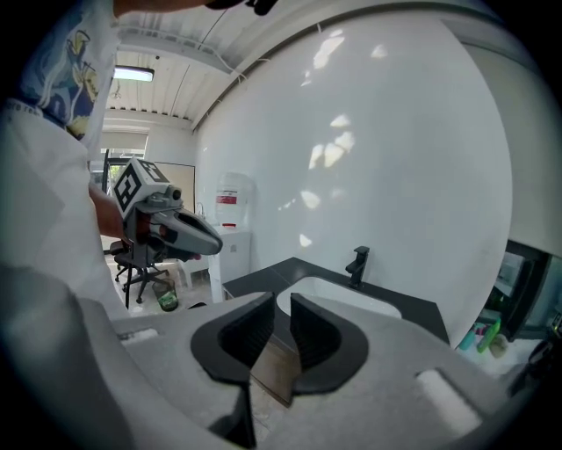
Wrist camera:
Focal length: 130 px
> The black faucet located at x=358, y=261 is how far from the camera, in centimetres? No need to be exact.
50 cm
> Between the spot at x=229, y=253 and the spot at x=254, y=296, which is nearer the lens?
The spot at x=254, y=296
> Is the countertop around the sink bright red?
No, the countertop around the sink is black.
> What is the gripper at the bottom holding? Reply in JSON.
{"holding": null}
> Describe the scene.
A wide fisheye view shows a bright room with a large white wall, a white sink set in a dark countertop, and a water dispenser further back. On the left, a person in light clothing holds a handheld device with a black-and-white marker on it. An office chair stands in the background, and black gripper jaws are in the foreground.
